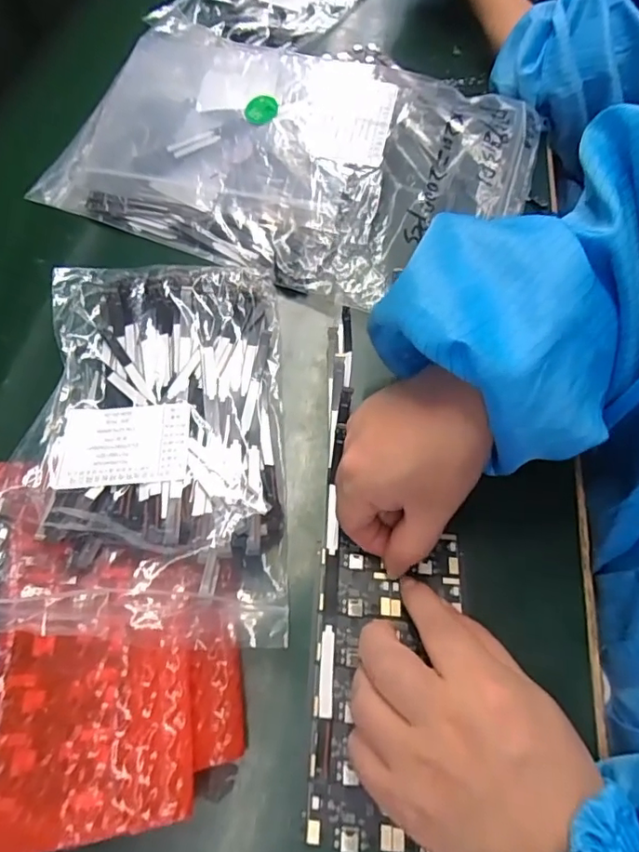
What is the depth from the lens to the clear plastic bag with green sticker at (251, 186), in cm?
40.1
